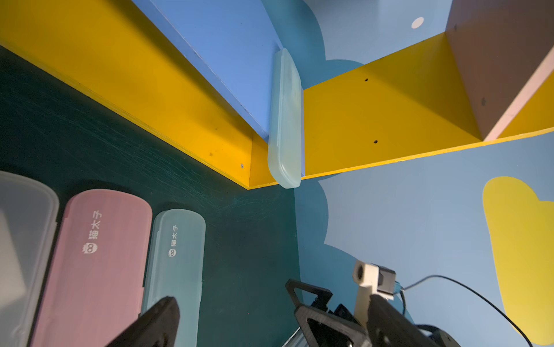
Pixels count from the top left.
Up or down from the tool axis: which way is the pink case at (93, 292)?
down
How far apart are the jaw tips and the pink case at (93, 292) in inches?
roughly 7.8 inches
